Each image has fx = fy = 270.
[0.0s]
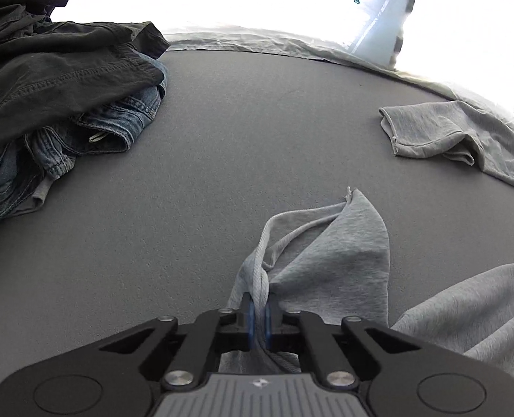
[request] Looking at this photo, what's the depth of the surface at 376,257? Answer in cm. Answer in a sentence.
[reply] The depth at the surface at 376,257 is 16.8 centimeters.
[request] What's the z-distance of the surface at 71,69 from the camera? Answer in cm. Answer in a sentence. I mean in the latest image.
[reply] In camera coordinates, the surface at 71,69 has a depth of 22.4 centimeters.
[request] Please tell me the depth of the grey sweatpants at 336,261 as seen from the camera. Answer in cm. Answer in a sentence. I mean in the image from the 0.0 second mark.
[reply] The range from the camera to the grey sweatpants at 336,261 is 16.7 centimeters.
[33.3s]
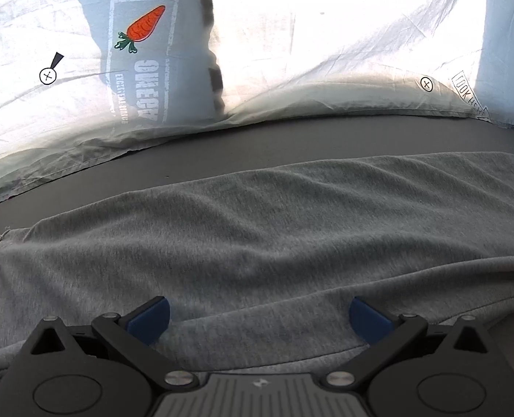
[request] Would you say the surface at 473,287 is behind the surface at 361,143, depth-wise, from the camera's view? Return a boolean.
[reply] False
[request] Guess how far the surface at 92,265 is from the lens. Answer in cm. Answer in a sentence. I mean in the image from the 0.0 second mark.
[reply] From the lens, the surface at 92,265 is about 18.7 centimeters away.
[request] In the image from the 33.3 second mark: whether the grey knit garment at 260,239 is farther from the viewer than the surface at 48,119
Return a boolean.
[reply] False
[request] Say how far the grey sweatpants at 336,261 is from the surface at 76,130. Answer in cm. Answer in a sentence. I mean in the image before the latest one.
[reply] Measured in 3D, the distance from the grey sweatpants at 336,261 to the surface at 76,130 is 29.7 centimeters.
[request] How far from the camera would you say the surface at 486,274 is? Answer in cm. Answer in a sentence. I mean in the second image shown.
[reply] Relative to the camera, the surface at 486,274 sits at a depth of 14.8 centimeters.
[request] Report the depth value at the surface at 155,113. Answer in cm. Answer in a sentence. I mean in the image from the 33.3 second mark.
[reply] The estimated depth of the surface at 155,113 from the camera is 35.3 centimeters.
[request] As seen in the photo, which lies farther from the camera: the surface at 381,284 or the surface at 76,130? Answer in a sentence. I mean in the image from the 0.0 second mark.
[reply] Of the surface at 381,284 and the surface at 76,130, the one farther from the camera is the surface at 76,130.
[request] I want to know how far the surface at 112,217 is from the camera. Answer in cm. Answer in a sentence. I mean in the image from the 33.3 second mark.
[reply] The range from the camera to the surface at 112,217 is 24.1 centimeters.
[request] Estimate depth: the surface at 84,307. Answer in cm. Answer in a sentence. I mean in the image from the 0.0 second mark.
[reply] From the lens, the surface at 84,307 is about 16.5 centimeters away.
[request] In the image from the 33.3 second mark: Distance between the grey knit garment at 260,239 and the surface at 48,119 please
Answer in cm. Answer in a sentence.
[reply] As the crow flies, the grey knit garment at 260,239 to the surface at 48,119 is 36.8 centimeters.
